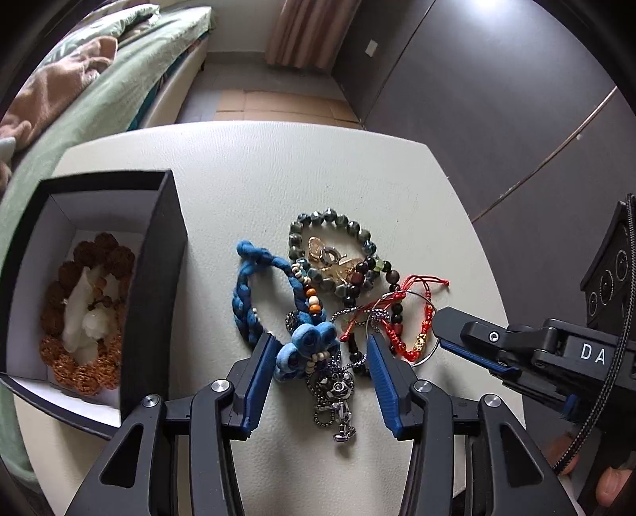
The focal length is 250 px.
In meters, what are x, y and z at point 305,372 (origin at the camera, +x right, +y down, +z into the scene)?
(-0.008, 0.052, 0.123)

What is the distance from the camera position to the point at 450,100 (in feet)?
1.706

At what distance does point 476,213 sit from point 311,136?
1.770ft

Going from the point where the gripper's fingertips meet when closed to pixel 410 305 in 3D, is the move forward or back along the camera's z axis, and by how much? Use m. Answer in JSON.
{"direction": "forward", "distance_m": 0.036}

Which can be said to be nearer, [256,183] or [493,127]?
[256,183]

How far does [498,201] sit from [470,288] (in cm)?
46.0

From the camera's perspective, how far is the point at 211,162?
16.5 cm

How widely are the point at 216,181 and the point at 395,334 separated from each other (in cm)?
16.4

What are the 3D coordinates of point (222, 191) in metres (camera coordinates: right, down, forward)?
(-0.070, -0.061, 0.158)

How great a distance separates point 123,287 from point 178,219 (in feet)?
0.162

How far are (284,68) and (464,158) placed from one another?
4.186 feet

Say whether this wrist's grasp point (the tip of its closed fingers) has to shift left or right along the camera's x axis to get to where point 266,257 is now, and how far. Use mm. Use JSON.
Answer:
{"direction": "left", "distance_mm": 31}

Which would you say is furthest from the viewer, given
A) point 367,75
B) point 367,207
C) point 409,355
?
point 367,75

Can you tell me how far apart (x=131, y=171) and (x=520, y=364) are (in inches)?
7.83

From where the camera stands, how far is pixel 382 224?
18.7cm

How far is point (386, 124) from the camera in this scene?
0.842m

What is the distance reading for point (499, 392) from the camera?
15.6cm

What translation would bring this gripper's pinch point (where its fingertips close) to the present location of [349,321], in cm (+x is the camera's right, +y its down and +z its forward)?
(1.8, -0.7, 1.7)

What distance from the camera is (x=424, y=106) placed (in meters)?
0.626

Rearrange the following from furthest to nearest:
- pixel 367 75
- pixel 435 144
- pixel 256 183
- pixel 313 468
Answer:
pixel 367 75 > pixel 435 144 > pixel 256 183 > pixel 313 468

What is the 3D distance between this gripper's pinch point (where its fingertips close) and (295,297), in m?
0.027

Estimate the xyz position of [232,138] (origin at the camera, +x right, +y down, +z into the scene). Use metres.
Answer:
(-0.077, -0.121, 0.180)

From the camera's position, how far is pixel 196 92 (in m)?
0.838

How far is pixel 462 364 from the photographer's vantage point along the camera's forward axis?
15.8 cm

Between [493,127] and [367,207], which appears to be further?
[493,127]

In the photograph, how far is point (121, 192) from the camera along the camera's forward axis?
9.1cm

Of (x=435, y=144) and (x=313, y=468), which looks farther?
(x=435, y=144)
